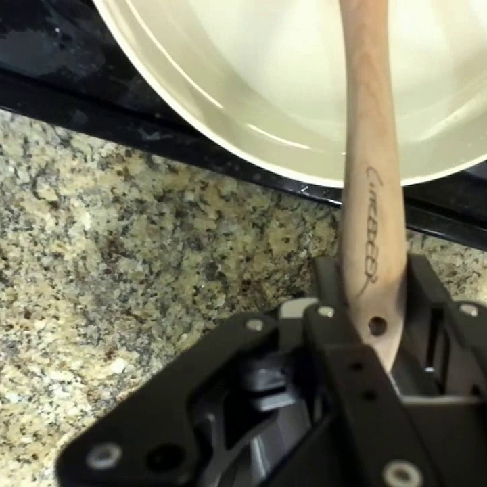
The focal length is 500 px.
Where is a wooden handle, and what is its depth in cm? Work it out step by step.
Location: (371, 218)
Opposite edges: (343, 185), (400, 185)
Size in pixels = 400 - 343 = 57 px
Real size ~ 1.9 cm
Depth = focal length * real size / size in pixels = 500 * 1.9 / 57 = 16.7 cm
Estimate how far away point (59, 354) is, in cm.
42.0
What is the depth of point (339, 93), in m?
0.292
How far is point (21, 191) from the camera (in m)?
0.354
